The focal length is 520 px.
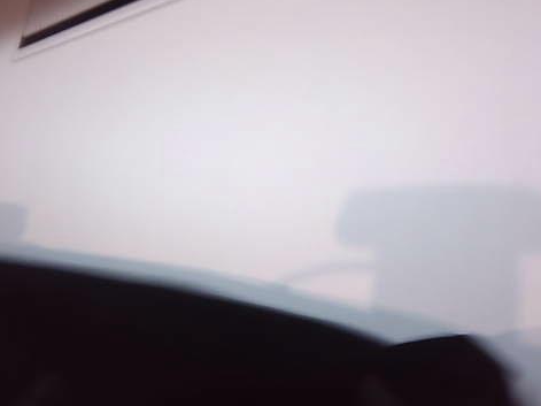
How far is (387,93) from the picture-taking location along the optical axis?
0.848 feet

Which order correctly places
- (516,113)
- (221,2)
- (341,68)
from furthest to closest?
1. (221,2)
2. (341,68)
3. (516,113)

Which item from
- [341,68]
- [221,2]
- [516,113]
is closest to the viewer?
[516,113]

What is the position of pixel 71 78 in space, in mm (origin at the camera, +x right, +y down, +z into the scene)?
(-180, -113, 471)

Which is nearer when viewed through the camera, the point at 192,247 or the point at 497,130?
the point at 497,130

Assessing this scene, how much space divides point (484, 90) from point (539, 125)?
2.9 centimetres

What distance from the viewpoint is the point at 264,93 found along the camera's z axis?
31.2 cm

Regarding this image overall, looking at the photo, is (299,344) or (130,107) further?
(130,107)

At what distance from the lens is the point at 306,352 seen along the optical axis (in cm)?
23.3

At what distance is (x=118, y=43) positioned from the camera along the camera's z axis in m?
0.435

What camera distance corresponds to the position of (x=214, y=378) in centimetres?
25.7

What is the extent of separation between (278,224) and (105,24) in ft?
0.953

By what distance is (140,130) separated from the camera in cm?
38.2

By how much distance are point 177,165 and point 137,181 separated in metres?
0.041

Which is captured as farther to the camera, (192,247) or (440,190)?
(192,247)

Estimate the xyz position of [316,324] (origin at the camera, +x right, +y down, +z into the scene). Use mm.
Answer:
(21, 55, 239)

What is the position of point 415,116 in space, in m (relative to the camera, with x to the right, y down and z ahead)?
(0.068, -0.040, 0.245)

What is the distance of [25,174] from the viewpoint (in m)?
0.477

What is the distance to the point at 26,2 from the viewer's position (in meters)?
0.589

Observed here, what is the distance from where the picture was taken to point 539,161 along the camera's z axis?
20.7cm

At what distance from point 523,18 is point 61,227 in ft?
1.138

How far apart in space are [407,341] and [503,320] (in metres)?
0.037

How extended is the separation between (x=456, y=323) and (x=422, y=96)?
4.12 inches
